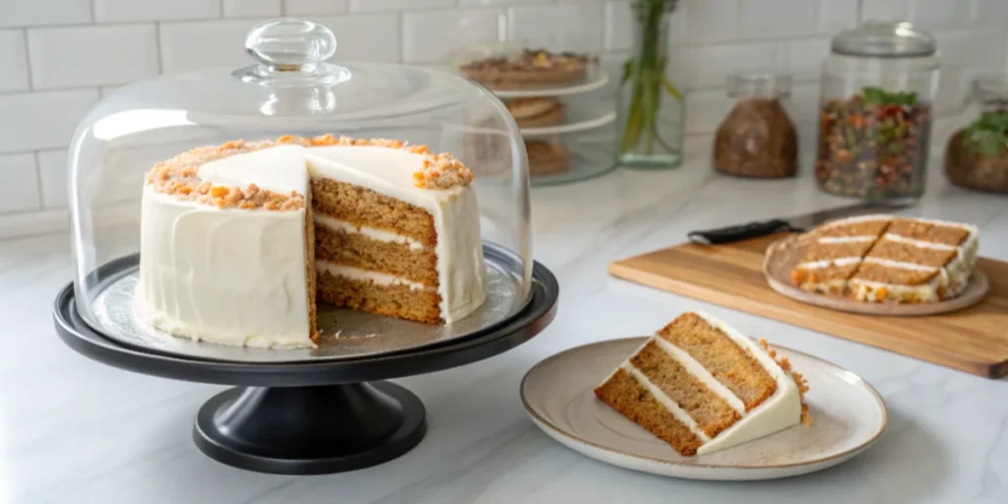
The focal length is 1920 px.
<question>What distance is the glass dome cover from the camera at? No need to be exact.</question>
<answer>48 in</answer>
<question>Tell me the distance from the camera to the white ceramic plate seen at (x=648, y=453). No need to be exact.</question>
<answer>45 in</answer>
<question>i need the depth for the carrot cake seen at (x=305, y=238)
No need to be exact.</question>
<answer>46 in</answer>
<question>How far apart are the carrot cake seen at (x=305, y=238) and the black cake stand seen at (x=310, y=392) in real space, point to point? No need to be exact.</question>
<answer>4 in</answer>
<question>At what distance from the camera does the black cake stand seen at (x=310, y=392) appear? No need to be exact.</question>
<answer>47 in</answer>
